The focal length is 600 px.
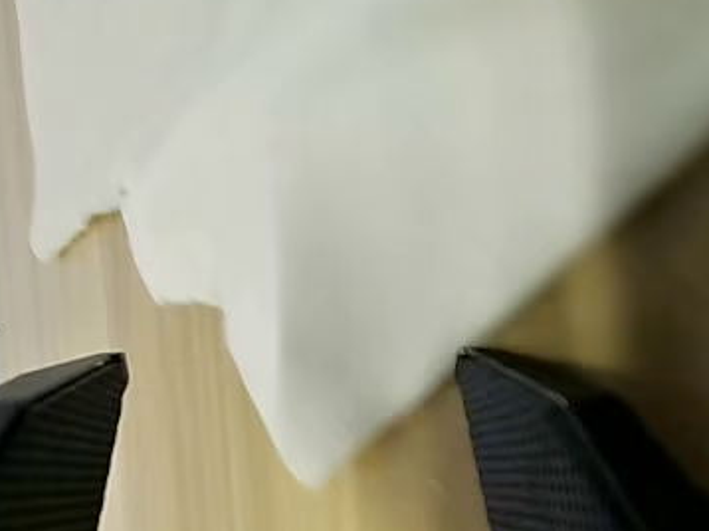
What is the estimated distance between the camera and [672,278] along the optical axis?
86 mm

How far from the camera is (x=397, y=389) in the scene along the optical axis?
0.112 metres

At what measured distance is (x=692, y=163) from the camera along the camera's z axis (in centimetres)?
8.6

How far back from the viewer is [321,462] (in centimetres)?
12.9

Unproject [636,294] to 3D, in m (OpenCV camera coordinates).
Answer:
(0.038, 0.004, 0.088)

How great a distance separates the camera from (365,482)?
121mm

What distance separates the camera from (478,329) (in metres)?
0.100

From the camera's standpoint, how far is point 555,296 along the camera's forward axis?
94 millimetres

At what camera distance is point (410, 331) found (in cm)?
10.9

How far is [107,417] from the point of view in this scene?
0.088 meters

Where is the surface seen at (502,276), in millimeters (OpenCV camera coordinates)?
(23, 2, 97)

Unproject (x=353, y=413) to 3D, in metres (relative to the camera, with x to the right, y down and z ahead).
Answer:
(0.000, 0.030, 0.120)

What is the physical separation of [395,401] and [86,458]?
0.184 feet
